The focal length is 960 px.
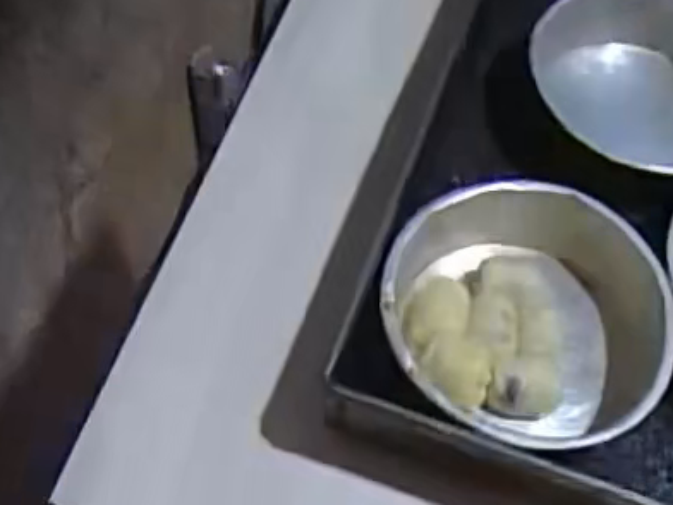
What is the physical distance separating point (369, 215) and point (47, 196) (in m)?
0.64

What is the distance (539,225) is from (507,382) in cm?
10.3

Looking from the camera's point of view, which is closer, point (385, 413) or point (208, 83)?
point (385, 413)

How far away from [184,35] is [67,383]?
1.951ft

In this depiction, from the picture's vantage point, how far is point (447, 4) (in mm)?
666

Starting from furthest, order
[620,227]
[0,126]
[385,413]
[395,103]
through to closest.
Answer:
[0,126] → [395,103] → [620,227] → [385,413]

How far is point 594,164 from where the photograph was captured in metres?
0.57

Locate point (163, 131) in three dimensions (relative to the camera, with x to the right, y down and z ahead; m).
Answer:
(-0.268, -0.188, 1.506)

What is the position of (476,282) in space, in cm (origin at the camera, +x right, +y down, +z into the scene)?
(7.9, 1.7, 54.1)

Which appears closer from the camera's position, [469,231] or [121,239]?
[469,231]

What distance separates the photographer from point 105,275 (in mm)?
1208

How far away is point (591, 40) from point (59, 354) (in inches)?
30.32

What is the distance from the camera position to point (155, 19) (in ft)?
4.78

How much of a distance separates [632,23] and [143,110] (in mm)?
957

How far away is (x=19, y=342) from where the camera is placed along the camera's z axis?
112.8 cm

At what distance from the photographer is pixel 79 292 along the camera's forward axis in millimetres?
1196

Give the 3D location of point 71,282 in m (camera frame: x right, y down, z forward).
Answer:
(-0.327, 0.037, 1.200)

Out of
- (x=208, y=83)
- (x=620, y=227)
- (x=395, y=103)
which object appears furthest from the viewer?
(x=208, y=83)

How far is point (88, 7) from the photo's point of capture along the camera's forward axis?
1026 millimetres

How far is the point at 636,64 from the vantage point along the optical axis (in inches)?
26.33

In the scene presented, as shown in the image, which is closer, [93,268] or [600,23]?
[600,23]

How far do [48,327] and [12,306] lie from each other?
8.1 centimetres

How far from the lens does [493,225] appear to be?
559 mm
